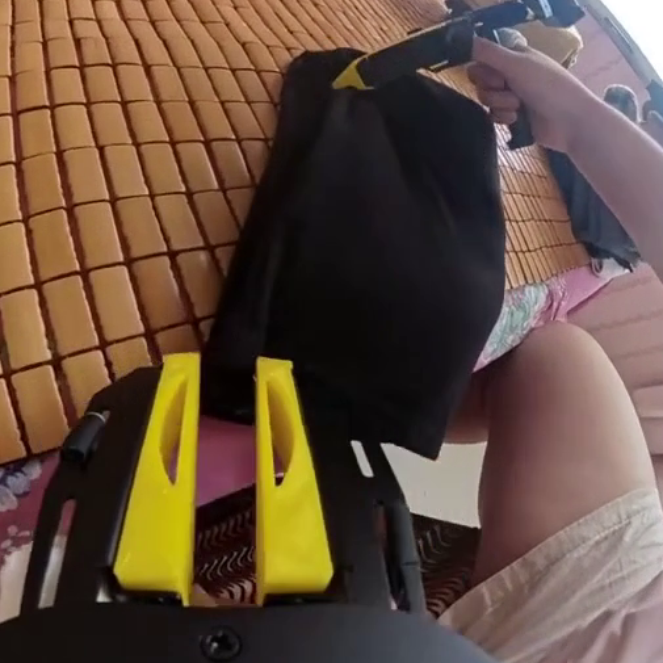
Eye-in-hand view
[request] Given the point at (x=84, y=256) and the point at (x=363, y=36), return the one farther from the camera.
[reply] the point at (x=363, y=36)
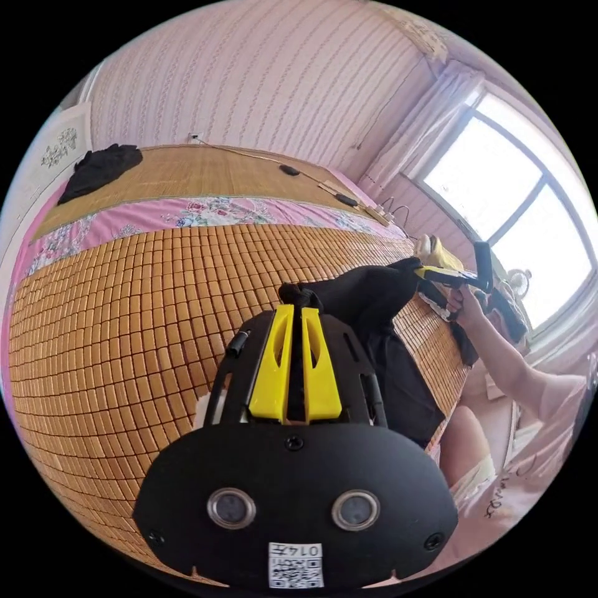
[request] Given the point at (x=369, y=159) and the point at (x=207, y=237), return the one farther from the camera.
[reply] the point at (x=369, y=159)
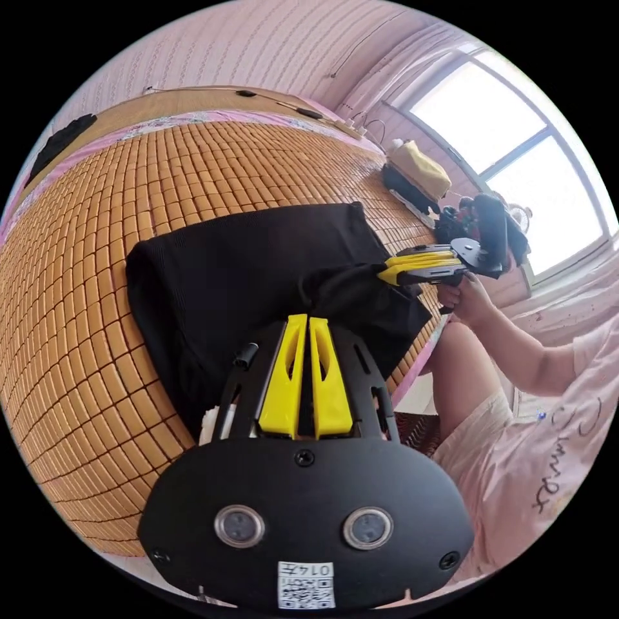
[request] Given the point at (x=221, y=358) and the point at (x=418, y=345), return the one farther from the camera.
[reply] the point at (x=418, y=345)
